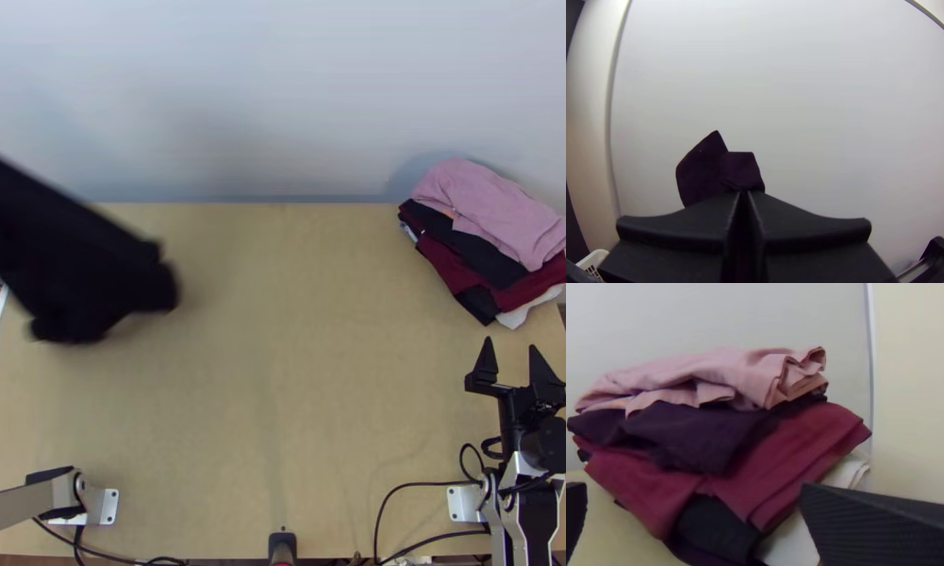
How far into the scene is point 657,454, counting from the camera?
30.6 centimeters

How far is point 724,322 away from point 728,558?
46.1 centimeters

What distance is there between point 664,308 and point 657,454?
35.8 centimeters

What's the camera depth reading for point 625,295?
53.1 centimeters

